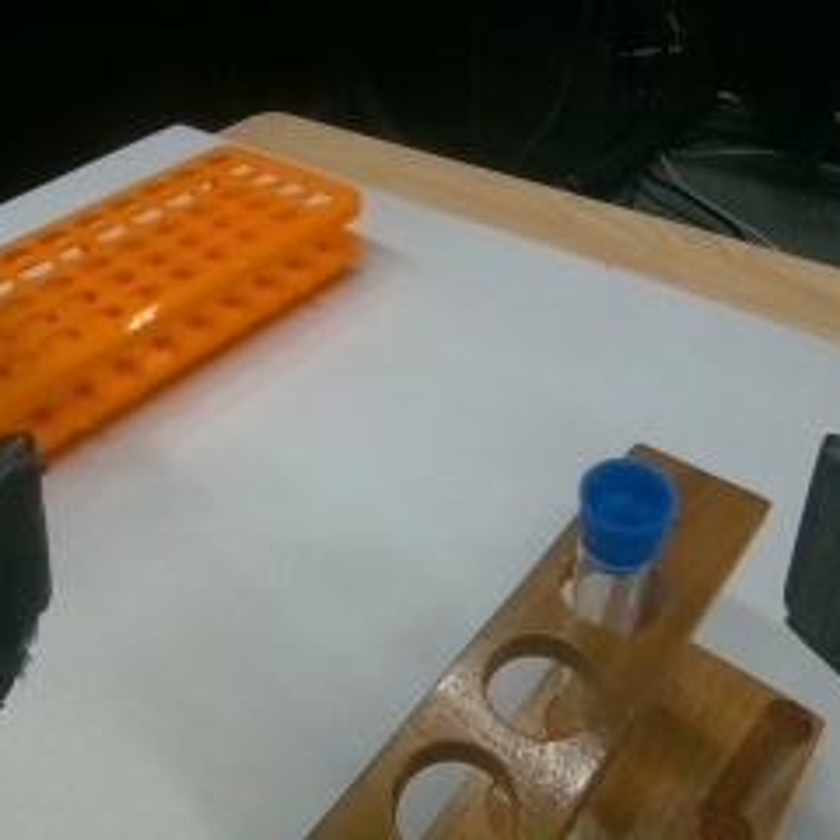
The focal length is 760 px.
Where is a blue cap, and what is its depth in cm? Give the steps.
Position in the image: (624, 491)
Edges: (626, 460), (626, 568)
Span in the image = 568 - 460 = 108 px
Actual span: about 2.0 cm
Depth = focal length * actual span / span in the image = 760 * 2.0 / 108 = 14.1 cm
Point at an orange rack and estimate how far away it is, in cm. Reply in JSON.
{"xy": [124, 288], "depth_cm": 36.1}
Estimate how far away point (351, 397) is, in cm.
35.7
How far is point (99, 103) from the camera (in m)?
1.216
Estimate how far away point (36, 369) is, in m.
0.323
